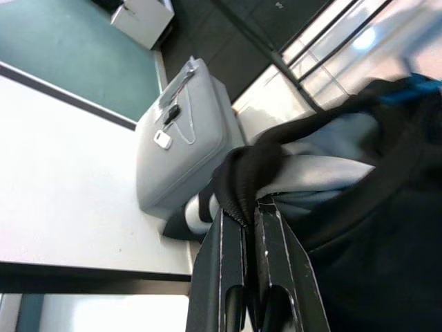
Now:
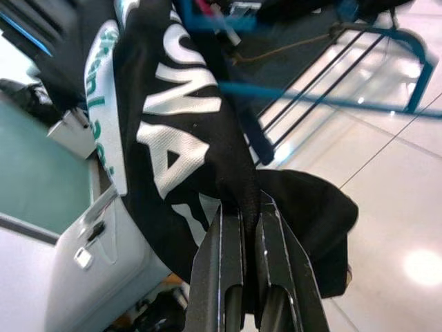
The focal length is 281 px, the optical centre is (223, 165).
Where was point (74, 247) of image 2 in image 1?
[153, 131]
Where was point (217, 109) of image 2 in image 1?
moved
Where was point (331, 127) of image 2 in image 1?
out of view
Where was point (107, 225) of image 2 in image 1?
[182, 108]
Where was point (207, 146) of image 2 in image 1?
moved
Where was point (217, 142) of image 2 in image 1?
moved
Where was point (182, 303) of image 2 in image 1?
hidden
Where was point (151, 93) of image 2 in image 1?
moved
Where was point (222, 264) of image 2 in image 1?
on the gripper
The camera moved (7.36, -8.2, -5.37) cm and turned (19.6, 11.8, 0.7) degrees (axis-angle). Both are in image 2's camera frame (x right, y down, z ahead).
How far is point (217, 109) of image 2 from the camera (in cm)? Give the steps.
Match in image 1: it moved, so can't triangulate
Estimated depth ≈ 11.7 cm
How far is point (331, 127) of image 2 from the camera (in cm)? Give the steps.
Match in image 1: out of view, so can't triangulate
Estimated depth ≈ 118.5 cm
